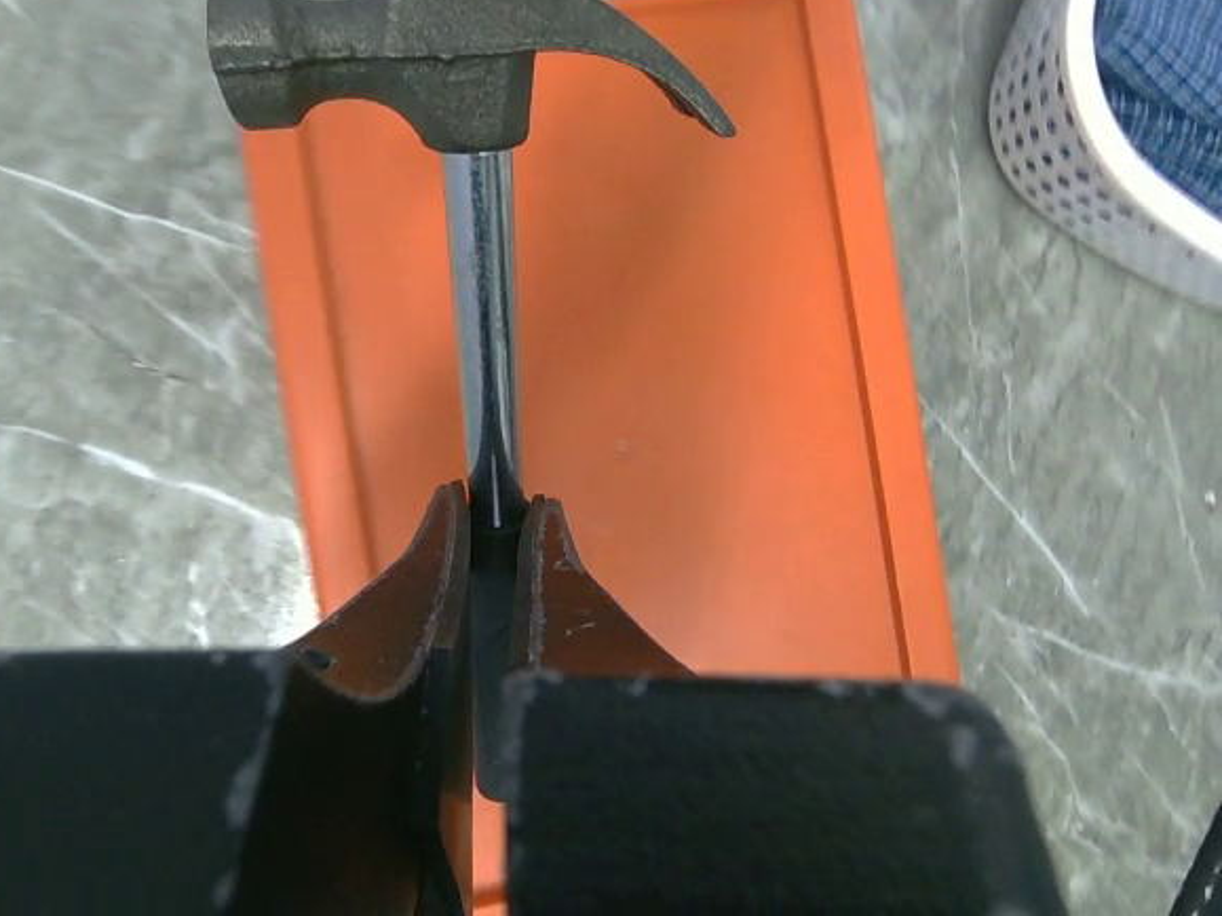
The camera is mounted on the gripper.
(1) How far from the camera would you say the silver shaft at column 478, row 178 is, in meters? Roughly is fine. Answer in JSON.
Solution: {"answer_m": 0.11}
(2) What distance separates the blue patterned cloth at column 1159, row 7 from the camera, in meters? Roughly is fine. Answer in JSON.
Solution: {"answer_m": 0.32}
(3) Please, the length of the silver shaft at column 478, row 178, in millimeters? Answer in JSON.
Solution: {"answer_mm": 56}
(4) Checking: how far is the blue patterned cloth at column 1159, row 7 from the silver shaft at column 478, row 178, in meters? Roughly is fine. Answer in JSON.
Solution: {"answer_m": 0.35}
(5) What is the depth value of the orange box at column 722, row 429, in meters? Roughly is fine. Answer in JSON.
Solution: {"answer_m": 0.22}
